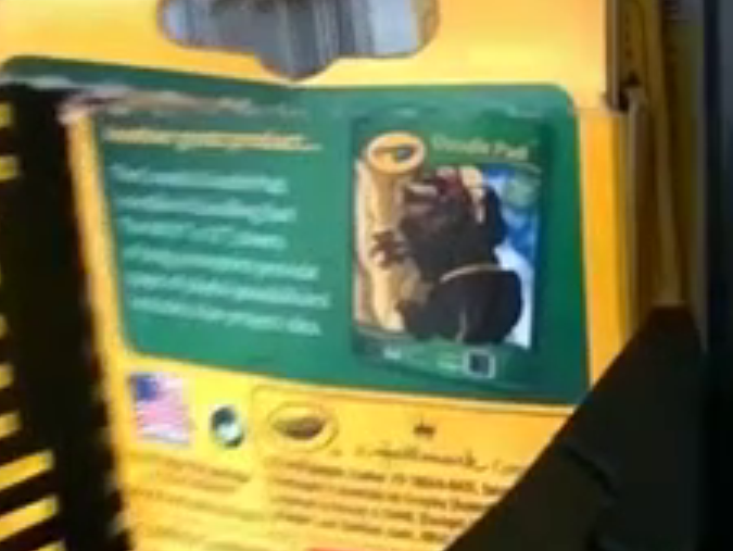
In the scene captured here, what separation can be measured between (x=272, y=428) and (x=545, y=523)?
0.351 ft

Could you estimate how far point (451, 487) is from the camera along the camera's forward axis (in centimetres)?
15.3

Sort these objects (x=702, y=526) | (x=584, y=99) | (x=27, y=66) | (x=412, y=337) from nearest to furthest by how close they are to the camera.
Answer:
(x=702, y=526) < (x=584, y=99) < (x=412, y=337) < (x=27, y=66)

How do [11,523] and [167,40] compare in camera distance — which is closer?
[167,40]

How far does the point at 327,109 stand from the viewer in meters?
0.151

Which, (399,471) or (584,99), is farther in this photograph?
(399,471)

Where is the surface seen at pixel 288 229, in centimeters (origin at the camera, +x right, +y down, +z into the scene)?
(-1.0, -0.7, 16.0)

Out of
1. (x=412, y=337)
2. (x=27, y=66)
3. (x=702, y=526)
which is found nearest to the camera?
(x=702, y=526)

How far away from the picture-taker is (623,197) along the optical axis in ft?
0.436

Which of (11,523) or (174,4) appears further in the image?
(11,523)

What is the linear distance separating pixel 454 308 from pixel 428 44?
0.118 feet

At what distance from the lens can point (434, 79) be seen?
0.142m

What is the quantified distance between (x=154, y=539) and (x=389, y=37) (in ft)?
0.304

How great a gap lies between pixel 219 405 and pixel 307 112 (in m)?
0.049

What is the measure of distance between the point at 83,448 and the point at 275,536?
0.037 metres

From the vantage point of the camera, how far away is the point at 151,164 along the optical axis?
171 mm

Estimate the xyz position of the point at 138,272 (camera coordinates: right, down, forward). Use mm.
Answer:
(-34, -1, 178)

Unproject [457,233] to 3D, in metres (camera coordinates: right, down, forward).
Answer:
(0.013, -0.006, 0.145)

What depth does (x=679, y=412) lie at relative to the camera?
78 mm

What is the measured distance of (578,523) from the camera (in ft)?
0.210

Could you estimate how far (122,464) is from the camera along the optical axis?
0.189 meters

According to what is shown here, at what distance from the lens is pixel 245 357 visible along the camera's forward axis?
16.9 centimetres
